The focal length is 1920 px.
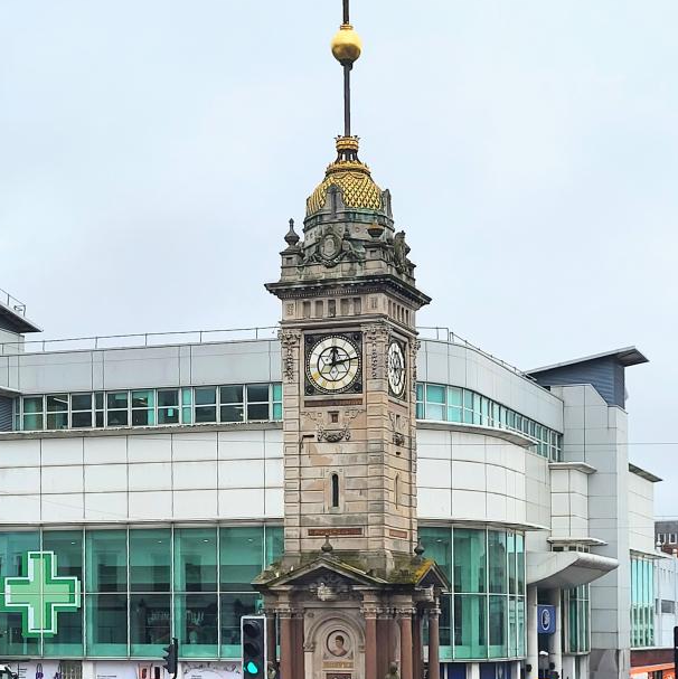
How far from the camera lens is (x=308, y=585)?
63319 millimetres

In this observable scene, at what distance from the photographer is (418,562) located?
64.6 meters

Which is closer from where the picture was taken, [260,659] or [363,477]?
[260,659]

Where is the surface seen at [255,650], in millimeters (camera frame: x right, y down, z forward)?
(-1848, 6898, 42592)

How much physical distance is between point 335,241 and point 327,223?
124 cm

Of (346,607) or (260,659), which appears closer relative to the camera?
(260,659)

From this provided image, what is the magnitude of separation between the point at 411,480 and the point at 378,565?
476cm

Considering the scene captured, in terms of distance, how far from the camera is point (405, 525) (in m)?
66.0

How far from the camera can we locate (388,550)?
64023mm

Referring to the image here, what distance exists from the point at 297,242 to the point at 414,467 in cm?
894

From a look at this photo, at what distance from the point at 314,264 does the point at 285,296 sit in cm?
151

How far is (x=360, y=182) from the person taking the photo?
222 ft

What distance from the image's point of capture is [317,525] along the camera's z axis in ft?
211

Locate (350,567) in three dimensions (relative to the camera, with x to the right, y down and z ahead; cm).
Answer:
(38, 746, 6280)

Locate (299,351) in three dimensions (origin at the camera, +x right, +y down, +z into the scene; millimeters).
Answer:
(-1356, 420, 65556)

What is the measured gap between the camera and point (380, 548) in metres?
63.6

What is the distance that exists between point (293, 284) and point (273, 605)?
10891 millimetres

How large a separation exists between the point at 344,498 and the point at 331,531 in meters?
1.20

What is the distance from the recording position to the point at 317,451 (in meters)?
64.9

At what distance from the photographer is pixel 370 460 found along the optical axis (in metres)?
64.3
